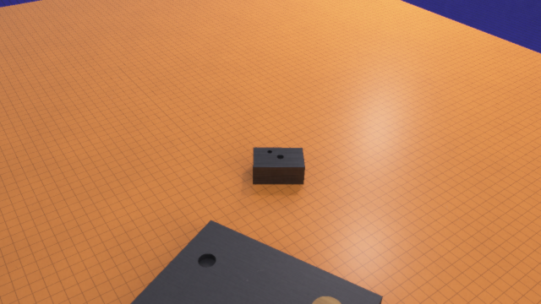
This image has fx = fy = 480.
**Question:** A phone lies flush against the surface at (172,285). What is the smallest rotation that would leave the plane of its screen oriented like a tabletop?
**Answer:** about 0°

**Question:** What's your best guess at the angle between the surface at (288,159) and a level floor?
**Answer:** about 0°

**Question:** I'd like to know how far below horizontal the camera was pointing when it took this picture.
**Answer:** about 36°

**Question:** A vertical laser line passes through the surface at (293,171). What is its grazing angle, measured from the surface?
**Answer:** about 3°

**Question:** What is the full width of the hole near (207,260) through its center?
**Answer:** about 1.7 cm

